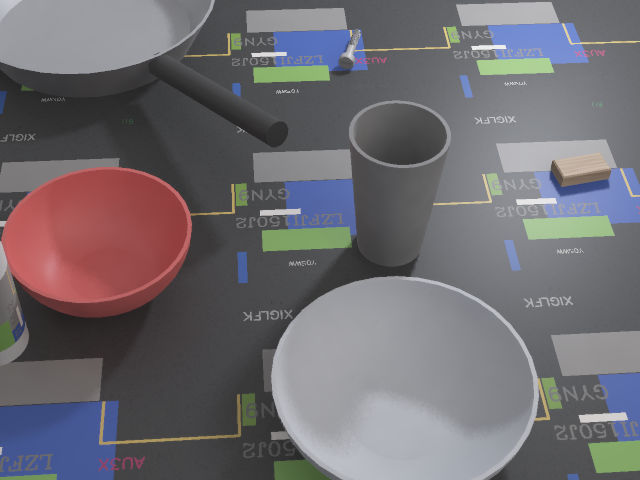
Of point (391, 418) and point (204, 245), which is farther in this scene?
point (204, 245)

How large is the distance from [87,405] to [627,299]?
15.94 inches

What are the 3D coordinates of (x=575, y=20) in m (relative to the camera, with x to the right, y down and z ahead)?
(0.254, -0.218, 1.038)

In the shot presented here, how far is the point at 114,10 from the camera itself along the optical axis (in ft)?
3.378

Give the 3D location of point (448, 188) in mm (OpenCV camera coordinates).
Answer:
(107, -43, 870)

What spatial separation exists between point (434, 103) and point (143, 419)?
16.05 inches

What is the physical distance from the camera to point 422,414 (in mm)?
711

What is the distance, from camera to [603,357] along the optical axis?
75.2cm

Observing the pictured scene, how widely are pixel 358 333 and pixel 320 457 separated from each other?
0.106 m

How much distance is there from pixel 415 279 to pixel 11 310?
0.918ft

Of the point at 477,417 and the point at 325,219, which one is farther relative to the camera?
the point at 325,219

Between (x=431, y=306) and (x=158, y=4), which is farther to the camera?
(x=158, y=4)

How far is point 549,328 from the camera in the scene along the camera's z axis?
76.9cm

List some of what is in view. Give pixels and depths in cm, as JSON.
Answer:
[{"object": "bowl", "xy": [98, 240], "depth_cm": 81.5}, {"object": "block", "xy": [580, 169], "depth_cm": 87.1}]

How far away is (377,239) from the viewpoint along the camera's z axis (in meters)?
0.786

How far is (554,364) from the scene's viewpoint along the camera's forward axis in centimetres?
74.7

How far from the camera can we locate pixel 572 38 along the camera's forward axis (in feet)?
3.338

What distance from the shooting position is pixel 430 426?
2.312 ft
